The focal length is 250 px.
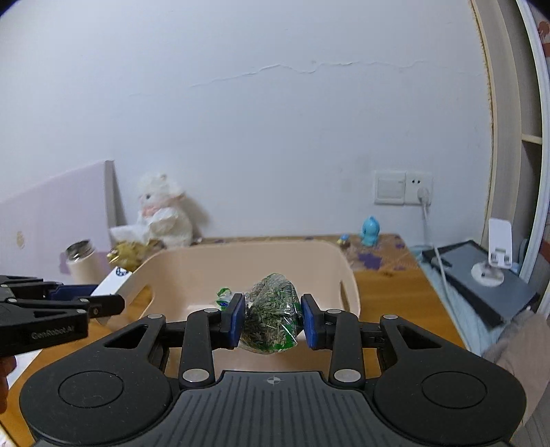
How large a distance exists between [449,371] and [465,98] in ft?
2.556

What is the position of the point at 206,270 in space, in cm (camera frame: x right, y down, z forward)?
(-11.0, 4.8, 42.0)

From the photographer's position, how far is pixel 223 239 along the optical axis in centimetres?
74.0

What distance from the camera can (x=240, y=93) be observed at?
1.903 ft

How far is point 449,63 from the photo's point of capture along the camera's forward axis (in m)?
0.444

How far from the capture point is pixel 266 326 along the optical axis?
0.407 feet

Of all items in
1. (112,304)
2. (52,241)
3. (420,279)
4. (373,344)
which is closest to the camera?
(373,344)

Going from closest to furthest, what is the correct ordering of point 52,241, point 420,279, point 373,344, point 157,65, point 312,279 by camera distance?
point 373,344, point 312,279, point 420,279, point 157,65, point 52,241

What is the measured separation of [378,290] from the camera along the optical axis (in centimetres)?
44.9

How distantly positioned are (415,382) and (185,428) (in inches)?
2.13

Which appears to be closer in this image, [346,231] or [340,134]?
[340,134]

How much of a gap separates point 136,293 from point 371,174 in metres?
0.594

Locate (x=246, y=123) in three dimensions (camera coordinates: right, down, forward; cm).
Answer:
(-6.6, -30.4, 61.3)

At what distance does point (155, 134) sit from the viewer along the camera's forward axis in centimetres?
65.1

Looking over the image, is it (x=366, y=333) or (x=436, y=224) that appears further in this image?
(x=436, y=224)

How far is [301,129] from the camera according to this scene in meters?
0.601

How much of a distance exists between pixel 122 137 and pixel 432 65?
0.932 meters

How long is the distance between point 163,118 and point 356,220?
619 mm

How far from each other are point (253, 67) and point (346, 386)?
69.0 cm

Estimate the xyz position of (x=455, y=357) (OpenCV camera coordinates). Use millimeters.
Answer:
(54, 34, 55)

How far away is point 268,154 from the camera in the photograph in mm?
639

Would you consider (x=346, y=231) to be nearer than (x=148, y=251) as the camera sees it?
No

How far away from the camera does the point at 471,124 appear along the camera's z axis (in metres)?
0.502
